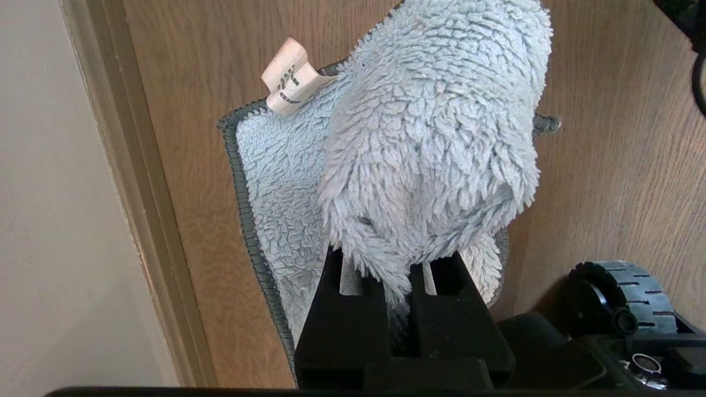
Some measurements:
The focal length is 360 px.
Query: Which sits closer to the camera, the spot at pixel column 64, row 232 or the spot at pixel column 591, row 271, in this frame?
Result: The spot at pixel column 64, row 232.
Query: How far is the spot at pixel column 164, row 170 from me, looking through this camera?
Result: Around 49.3 centimeters.
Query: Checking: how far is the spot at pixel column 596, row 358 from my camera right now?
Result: Around 34.1 centimeters.
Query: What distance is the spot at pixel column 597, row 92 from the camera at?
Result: Around 43.0 centimeters.
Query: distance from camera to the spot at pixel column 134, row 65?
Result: Around 43.8 centimeters.
